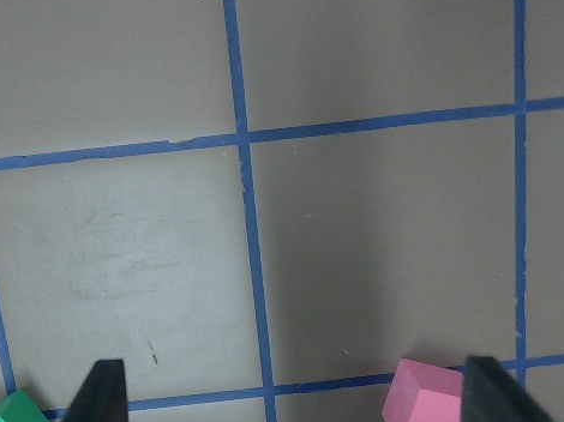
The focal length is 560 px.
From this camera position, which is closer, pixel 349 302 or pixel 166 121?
pixel 166 121

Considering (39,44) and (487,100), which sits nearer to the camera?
(39,44)

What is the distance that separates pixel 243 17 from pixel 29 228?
0.836 feet

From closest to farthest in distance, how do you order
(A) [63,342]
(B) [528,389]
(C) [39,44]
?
(C) [39,44] < (A) [63,342] < (B) [528,389]

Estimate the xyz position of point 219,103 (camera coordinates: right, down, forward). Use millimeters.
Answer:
(-53, -90, 468)

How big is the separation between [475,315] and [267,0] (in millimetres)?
330

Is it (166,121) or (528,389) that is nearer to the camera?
(166,121)

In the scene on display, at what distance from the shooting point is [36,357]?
48.6cm

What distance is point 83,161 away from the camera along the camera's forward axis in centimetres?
46.6

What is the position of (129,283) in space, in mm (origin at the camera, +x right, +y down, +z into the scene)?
(-136, 64, 484)

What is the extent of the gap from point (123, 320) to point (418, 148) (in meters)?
0.300

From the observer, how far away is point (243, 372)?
0.503m

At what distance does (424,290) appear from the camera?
19.89 inches

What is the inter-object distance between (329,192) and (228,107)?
0.113m

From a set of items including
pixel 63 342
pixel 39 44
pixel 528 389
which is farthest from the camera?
pixel 528 389

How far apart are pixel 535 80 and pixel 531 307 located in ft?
0.654

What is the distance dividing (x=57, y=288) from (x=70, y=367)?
75mm

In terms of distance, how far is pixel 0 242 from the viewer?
46.9 cm

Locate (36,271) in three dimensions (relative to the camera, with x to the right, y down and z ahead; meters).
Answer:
(-0.216, 0.053, 0.475)

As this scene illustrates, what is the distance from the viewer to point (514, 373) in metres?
0.522

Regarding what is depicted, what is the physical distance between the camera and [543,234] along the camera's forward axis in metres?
0.507

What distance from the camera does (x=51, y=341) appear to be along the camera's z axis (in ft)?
1.592

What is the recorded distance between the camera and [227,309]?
1.620 ft
